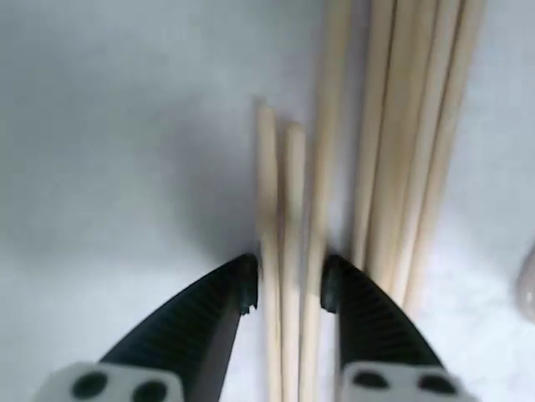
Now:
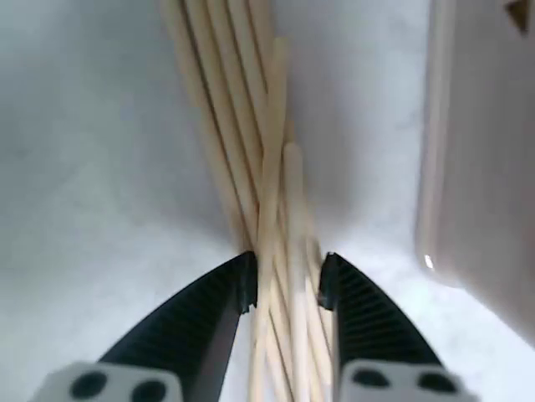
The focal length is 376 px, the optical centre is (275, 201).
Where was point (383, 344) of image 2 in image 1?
on the gripper
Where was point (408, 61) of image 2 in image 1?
out of view
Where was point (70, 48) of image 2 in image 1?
out of view
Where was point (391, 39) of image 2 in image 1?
out of view
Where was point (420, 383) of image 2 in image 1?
on the gripper
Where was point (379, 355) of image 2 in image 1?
on the gripper
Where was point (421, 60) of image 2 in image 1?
out of view
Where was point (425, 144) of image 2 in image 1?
out of view
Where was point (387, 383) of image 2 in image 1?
on the gripper
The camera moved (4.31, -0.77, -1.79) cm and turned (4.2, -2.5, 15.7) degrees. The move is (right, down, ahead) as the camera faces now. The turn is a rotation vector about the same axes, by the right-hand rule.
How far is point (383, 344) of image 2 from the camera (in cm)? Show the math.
Match in image 1: it moves with the camera, so can't triangulate
Depth by eye ~ 8.7 cm
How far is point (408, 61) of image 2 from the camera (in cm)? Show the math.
Match in image 1: out of view, so can't triangulate
Depth by eye ~ 12.3 cm
